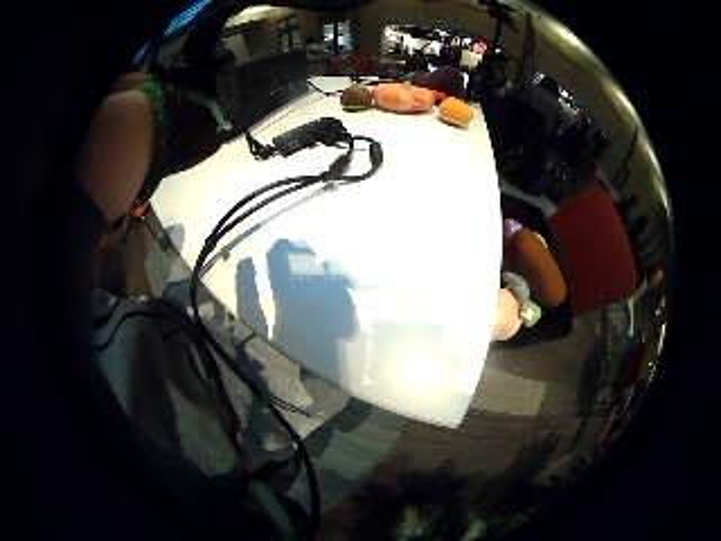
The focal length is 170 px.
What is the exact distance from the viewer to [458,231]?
0.12 m

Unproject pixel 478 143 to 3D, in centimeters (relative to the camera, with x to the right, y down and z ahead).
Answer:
(16.1, -16.8, 18.1)

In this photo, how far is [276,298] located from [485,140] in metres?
0.33

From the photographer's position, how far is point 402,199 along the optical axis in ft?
0.45

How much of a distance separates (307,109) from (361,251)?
32.3 cm

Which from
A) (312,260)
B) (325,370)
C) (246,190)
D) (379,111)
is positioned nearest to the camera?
(325,370)

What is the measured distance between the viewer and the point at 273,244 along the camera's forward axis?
0.397ft

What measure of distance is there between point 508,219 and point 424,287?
49.9cm

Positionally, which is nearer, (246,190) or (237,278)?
(237,278)

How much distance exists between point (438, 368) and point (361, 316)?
0.06 metres

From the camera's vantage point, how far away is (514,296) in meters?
0.26

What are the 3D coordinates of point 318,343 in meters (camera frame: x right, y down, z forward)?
(-0.028, 0.049, 0.093)

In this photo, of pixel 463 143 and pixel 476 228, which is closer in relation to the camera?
pixel 476 228

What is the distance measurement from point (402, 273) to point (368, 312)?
1.30 inches

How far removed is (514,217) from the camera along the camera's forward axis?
0.41 m

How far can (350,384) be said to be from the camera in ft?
0.27

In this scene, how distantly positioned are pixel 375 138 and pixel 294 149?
99 millimetres

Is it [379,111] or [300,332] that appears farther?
[379,111]

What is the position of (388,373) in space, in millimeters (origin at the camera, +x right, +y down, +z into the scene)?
(13, 64, 86)

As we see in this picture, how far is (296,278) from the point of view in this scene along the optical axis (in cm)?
11.0

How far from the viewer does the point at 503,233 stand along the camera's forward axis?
1.307ft

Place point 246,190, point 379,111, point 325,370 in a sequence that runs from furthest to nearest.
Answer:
point 379,111 > point 246,190 > point 325,370

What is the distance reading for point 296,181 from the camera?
0.403 ft
